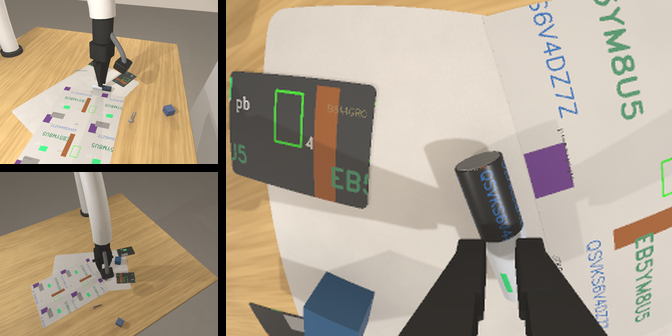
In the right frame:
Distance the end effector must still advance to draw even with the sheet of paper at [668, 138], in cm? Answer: 2.6 cm
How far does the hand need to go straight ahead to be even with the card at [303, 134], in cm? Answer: 1.6 cm
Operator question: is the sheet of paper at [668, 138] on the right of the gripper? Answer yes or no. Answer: yes
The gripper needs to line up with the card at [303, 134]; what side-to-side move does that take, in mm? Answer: left by 86 mm
